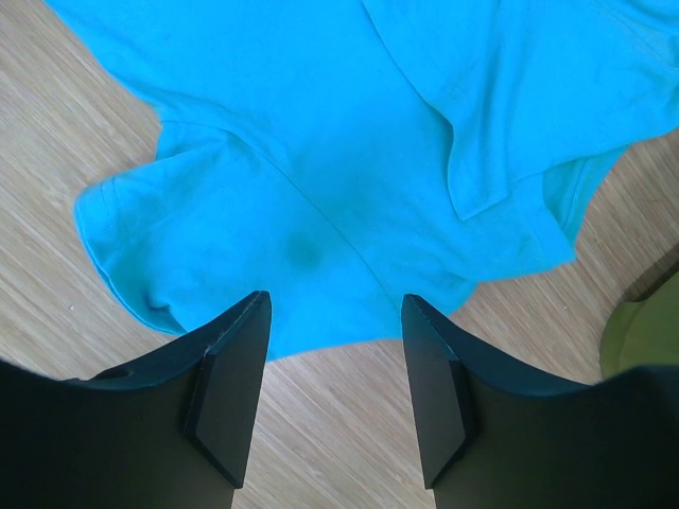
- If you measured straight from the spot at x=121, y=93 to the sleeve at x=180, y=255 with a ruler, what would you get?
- 0.097 m.
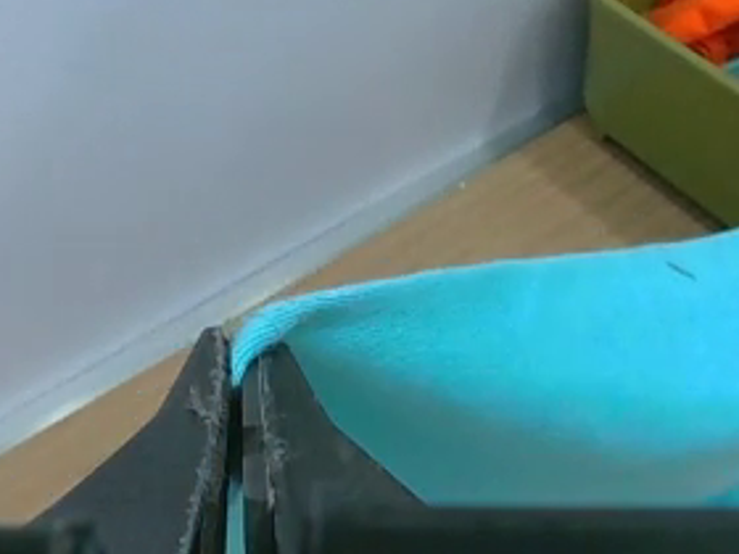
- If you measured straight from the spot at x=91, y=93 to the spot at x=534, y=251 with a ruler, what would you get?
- 0.411 m.
